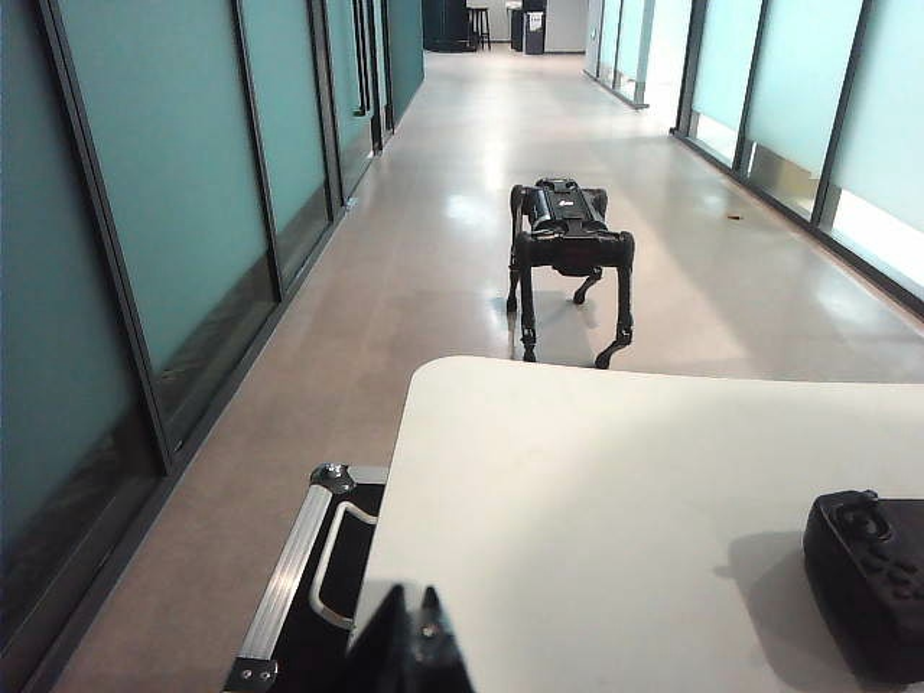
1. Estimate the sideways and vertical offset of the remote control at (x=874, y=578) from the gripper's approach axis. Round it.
Right 22cm / down 19cm
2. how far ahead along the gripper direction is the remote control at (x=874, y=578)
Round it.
18cm
